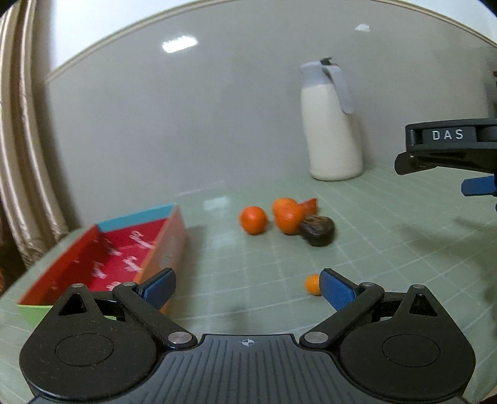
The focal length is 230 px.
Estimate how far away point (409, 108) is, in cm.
52.6
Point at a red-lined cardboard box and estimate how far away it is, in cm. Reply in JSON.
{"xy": [124, 249], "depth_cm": 36.4}
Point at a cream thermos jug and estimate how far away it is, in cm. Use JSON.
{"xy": [332, 124], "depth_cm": 42.3}
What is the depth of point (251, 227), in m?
0.319
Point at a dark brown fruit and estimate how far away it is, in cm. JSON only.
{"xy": [318, 231], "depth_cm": 25.7}
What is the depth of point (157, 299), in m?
0.105
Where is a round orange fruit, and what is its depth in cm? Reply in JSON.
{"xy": [253, 220], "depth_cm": 31.6}
